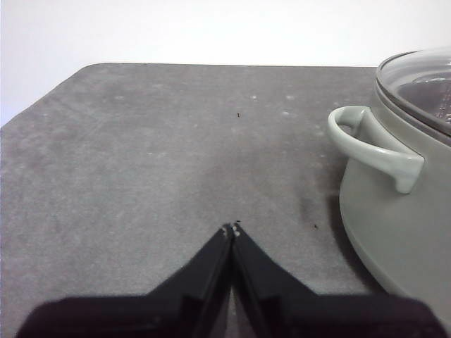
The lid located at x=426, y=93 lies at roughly 284 mm from the camera.
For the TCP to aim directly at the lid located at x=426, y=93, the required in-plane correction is 173 mm right and 35 mm up.
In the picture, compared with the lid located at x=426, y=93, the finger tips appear lower.
